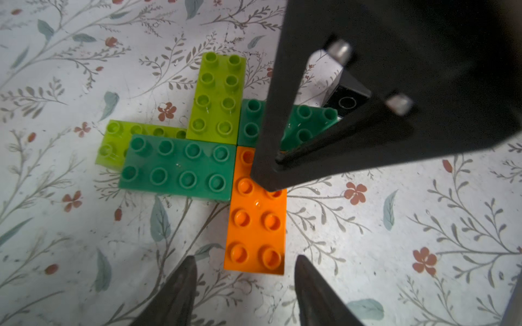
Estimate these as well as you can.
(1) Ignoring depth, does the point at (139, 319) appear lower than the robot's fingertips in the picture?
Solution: Yes.
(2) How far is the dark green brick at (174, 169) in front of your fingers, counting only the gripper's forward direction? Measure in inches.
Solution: Looks like 1.2 inches.
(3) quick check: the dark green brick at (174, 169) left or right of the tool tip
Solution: Left!
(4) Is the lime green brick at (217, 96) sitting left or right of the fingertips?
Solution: It's left for the lime green brick at (217, 96).
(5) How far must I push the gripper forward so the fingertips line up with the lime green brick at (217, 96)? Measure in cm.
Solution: 6.4 centimeters in the pointing direction.
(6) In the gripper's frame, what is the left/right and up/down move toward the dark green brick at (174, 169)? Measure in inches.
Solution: The gripper should go 1.7 inches to the left and 1.4 inches up.
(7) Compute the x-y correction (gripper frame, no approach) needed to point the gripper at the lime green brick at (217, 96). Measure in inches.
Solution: To line the gripper up with the lime green brick at (217, 96) in its own frame, it should move 0.8 inches to the left and 2.7 inches up.
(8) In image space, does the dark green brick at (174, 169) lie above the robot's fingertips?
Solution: Yes.
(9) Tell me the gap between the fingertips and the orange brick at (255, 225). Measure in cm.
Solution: Close to 1.8 centimeters.
